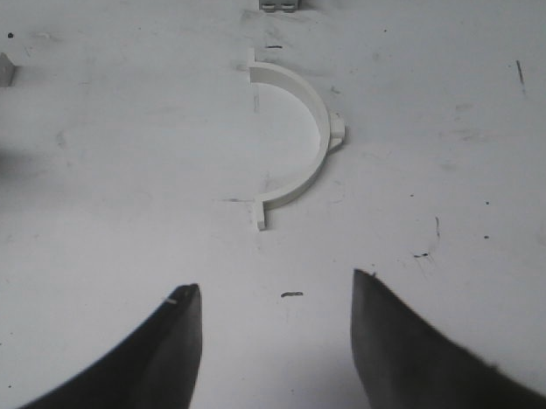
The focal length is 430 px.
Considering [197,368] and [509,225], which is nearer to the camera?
[197,368]

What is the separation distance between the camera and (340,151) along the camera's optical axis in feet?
1.13

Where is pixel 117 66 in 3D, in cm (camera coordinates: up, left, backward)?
(11.9, 13.4, -37.1)

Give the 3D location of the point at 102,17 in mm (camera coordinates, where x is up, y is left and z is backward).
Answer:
(169, 154, -389)

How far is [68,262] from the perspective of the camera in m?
0.31

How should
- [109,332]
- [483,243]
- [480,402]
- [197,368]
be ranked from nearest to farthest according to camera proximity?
[480,402] < [197,368] < [109,332] < [483,243]

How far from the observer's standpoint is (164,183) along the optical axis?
13.20 inches

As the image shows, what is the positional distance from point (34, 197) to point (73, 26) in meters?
0.16

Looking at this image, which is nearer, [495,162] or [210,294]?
[210,294]

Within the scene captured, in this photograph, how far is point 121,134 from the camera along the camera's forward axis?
349mm

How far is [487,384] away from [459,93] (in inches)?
13.48

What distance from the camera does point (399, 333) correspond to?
85 mm

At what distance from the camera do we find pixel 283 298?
0.30 metres

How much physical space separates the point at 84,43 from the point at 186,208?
0.603ft

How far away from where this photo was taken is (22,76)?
14.44 inches

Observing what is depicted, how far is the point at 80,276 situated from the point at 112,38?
0.691 ft

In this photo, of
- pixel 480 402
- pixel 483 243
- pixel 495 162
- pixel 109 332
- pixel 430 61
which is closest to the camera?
pixel 480 402

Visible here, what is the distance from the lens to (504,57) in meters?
0.38

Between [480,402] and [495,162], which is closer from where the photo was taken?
[480,402]

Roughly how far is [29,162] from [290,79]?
0.710 ft

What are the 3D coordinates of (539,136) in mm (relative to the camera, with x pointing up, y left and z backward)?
(55, -214, -349)

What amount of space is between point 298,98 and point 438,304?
0.19 meters

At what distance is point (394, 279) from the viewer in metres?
0.31
